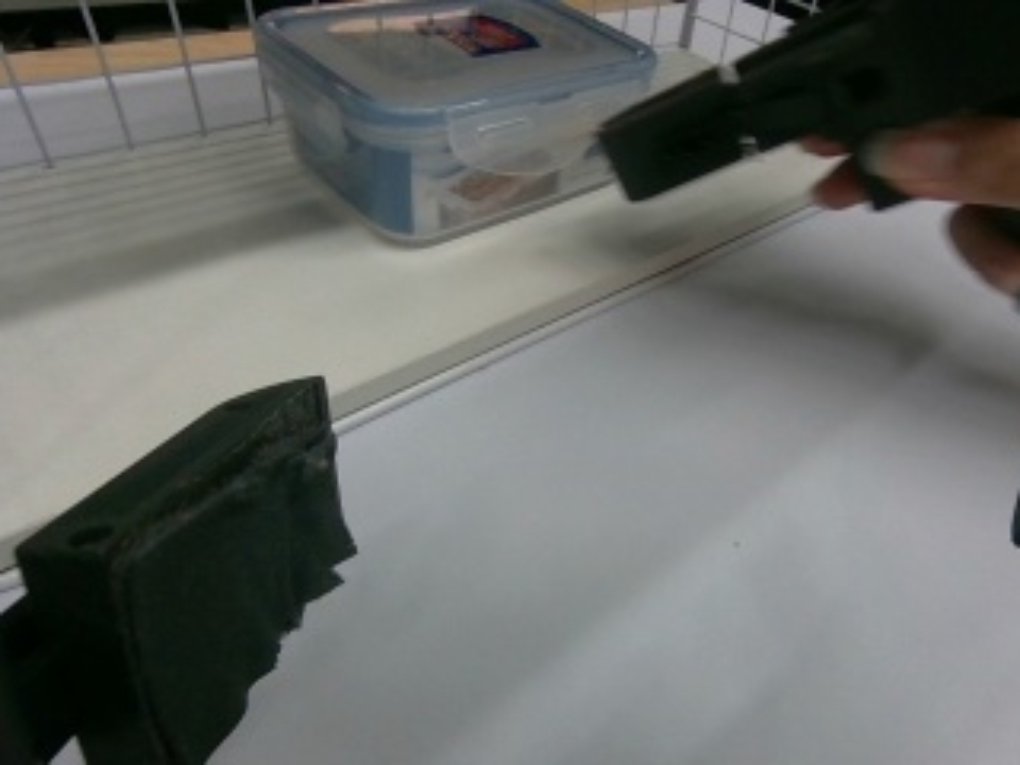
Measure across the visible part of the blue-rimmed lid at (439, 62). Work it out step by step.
Actual size ~ 12.1 cm
Edges: (308, 68), (652, 53)
Size in pixels = sqrt((652 - 308)**2 + (68 - 53)**2) = 344 px
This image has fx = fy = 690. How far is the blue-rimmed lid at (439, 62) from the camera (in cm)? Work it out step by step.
Distance = focal length * actual size / size in pixels = 690 * 12.1 / 344 = 24.3 cm
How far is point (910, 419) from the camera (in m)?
0.233
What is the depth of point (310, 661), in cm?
14.9
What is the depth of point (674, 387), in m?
0.228
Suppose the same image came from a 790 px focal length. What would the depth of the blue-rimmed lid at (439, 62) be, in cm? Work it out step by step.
Distance = focal length * actual size / size in pixels = 790 * 12.1 / 344 = 27.8 cm
